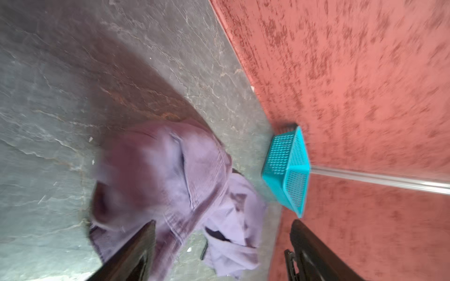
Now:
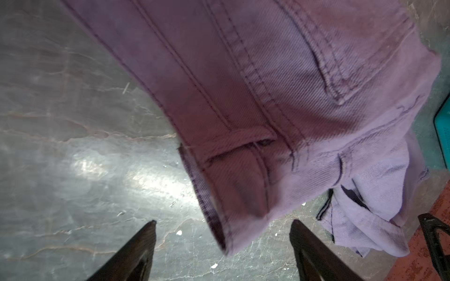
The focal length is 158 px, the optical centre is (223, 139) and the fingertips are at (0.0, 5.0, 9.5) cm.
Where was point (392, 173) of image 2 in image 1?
[229, 214]
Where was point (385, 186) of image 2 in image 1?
[230, 223]
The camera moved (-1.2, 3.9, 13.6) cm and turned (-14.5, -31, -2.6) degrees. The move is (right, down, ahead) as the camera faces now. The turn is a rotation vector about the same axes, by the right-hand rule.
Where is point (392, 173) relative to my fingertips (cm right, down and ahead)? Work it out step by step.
Same point in image 1: (229, 214)
Lens distortion: small
Corrected for the turn = (229, 214) rotated by (14.5, 31, 2.6) degrees = (318, 179)
Disparity in x = 318 - 392 = -74 px
Pixels from centre = 318 - 223 = 95 px
Depth = (focal length * move right - pixels from centre * move ahead) / disparity = (158 * (-1.2) - 95 * 13.6) / (-74) = (-189.6 - 1292) / (-74) = -1481.6 / (-74) = 20.0 cm
Right of the camera: about 21.5 cm
Down from the camera: about 4.1 cm
Offset = (right, down, depth) - fingertips = (21.5, 4.1, 20.0) - (0.0, 5.0, 9.5) = (21.5, -0.9, 10.5) cm
Between the fingers? no
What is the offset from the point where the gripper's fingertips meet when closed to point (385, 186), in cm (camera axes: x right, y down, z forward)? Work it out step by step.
Same point in image 1: (230, 223)
Lens distortion: small
Corrected for the turn = (230, 223) rotated by (14.5, 31, 2.6) degrees = (318, 188)
Disparity in x = 318 - 385 = -67 px
Pixels from centre = 318 - 223 = 95 px
Depth = (focal length * move right - pixels from centre * move ahead) / disparity = (158 * (-1.2) - 95 * 13.6) / (-67) = (-189.6 - 1292) / (-67) = -1481.6 / (-67) = 22.1 cm
Right of the camera: about 22.7 cm
Down from the camera: about 6.3 cm
Offset = (right, down, depth) - fingertips = (22.7, 6.3, 22.1) - (0.0, 5.0, 9.5) = (22.7, 1.3, 12.6) cm
Between the fingers? no
